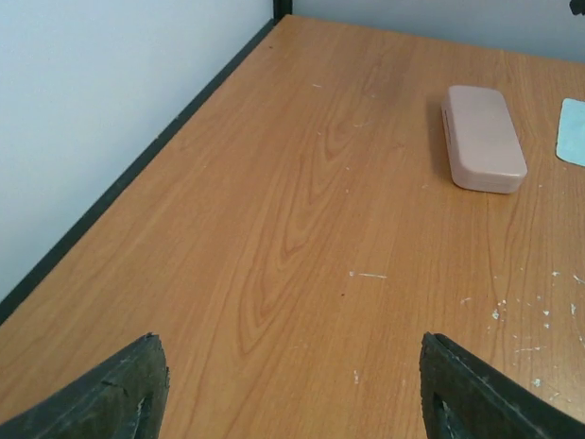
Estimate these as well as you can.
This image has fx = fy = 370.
[INFO] point <437, 109> depth from viewpoint: 49.5 centimetres
[INFO] the case located at <485, 137> range from camera: 41.1 centimetres
[INFO] Euclidean the case located at <485, 137>–point <325, 379>: 31.4 centimetres
[INFO] point <477, 96> range from camera: 46.1 centimetres
